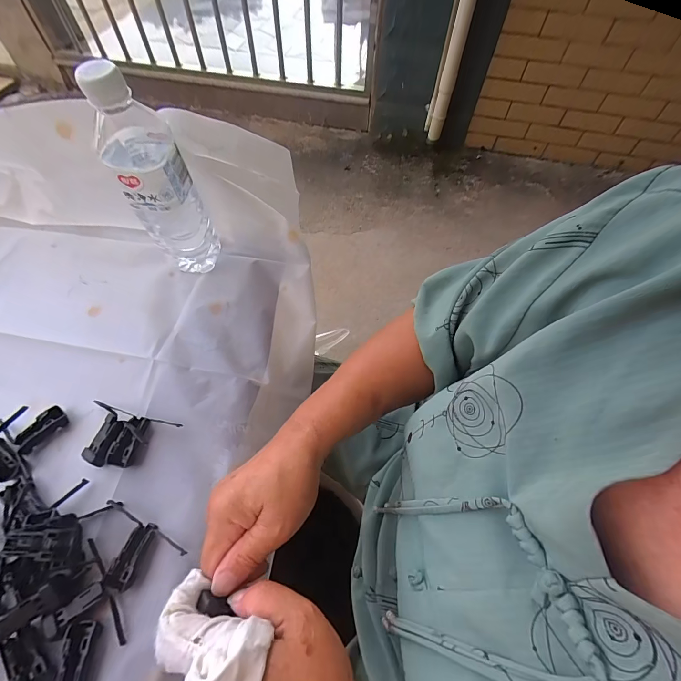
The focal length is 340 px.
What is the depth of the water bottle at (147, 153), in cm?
35.4
